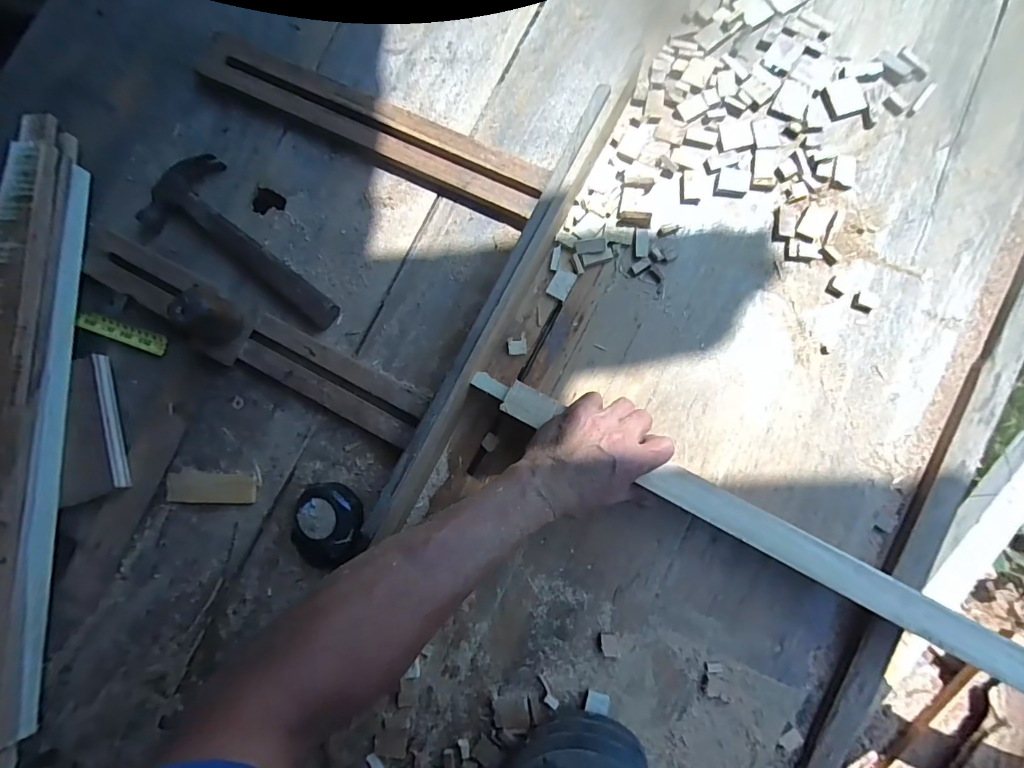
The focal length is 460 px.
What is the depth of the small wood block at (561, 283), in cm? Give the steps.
Edge pixels: (569, 270), (554, 298)
Physical size ≈ 3.3 cm
Size in pixels = √((569 − 554)² + (298 − 270)²) = 32 px
Distance = focal length × physical size / size in pixels = 460 × 3.3 / 32 = 47.4 cm
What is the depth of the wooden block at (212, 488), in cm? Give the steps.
Edge pixels: (166, 485), (257, 487)
Physical size ≈ 10.0 cm
Size in pixels = √((257 − 166)² + (487 − 485)²) = 91 px
Distance = focal length × physical size / size in pixels = 460 × 10.0 / 91 = 50.5 cm
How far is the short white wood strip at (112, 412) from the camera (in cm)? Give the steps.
Edge pixels: (99, 353), (123, 488)
Physical size ≈ 15.3 cm
Size in pixels = √((123 − 99)² + (488 − 353)²) = 137 px
Distance = focal length × physical size / size in pixels = 460 × 15.3 / 137 = 51.4 cm
